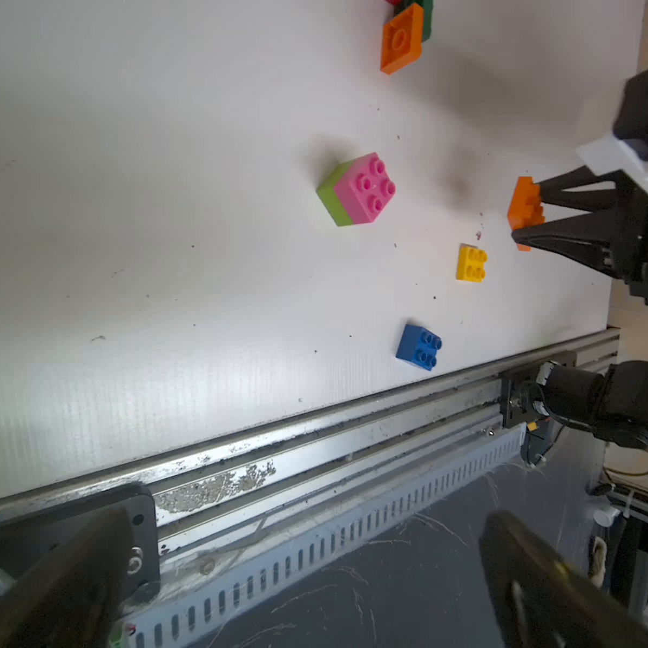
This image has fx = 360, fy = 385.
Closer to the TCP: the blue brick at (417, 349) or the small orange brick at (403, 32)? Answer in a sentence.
I'd say the blue brick.
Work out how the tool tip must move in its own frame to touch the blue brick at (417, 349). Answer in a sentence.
In the end effector's own frame, reaching the blue brick at (417, 349) takes a move of 10.1 cm right, 7.8 cm down and 21.6 cm forward.
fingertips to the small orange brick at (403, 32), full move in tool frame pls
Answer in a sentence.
You'd move 7.3 cm right, 14.7 cm up and 26.4 cm forward.
